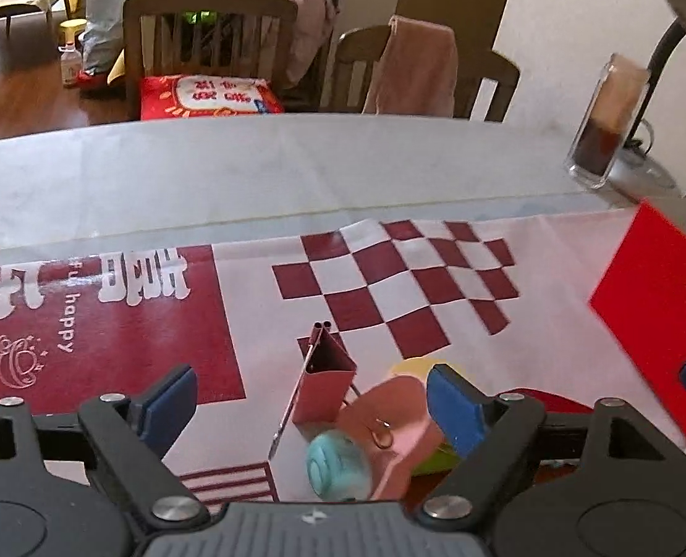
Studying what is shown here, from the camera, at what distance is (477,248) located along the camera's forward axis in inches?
15.11

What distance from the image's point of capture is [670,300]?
11.14 inches

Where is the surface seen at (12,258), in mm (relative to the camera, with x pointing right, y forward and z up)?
(-237, 272, 12)

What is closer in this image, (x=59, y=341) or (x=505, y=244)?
(x=59, y=341)

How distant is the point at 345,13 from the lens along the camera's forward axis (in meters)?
1.809

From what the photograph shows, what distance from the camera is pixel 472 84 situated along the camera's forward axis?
979 millimetres

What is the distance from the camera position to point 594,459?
0.230ft

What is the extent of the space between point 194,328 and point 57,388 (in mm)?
92

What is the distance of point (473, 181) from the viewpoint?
0.476 meters

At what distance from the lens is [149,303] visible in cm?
27.4

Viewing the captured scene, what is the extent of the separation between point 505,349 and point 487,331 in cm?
1.8

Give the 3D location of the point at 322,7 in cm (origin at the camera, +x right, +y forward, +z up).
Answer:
(-6.8, 159.9, 106.0)

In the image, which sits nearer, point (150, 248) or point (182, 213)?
point (150, 248)

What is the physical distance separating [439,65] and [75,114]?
1780mm

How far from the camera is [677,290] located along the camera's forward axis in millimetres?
276

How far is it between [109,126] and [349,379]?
0.377 m

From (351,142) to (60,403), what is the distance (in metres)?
0.381

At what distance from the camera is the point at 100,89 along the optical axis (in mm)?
2037

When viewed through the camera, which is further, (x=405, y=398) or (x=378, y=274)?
(x=378, y=274)

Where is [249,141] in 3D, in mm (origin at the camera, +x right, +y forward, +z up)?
(-92, 441, 136)

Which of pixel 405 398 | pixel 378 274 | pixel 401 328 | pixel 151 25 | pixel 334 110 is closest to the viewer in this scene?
pixel 405 398

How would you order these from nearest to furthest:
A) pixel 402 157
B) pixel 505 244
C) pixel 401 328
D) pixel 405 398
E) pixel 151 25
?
pixel 405 398 < pixel 401 328 < pixel 505 244 < pixel 402 157 < pixel 151 25

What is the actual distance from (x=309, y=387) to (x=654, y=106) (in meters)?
0.887
